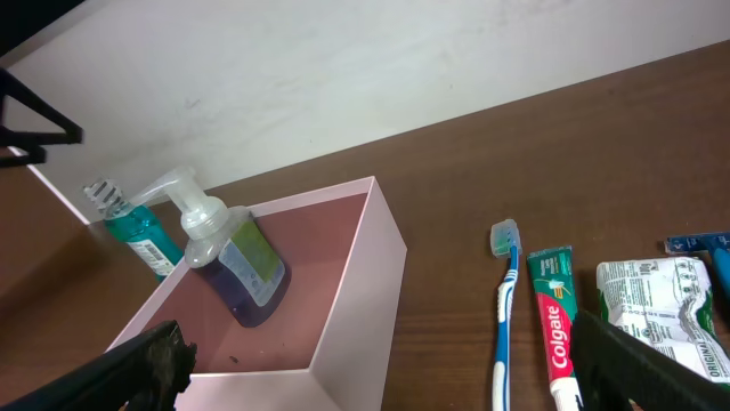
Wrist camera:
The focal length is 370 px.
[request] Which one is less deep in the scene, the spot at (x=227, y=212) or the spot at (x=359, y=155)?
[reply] spot at (x=227, y=212)
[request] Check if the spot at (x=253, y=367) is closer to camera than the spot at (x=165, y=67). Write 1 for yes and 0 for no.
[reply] 1
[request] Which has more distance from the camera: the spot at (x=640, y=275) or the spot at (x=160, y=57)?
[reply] spot at (x=160, y=57)
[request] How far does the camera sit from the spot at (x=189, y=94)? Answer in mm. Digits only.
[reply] 675
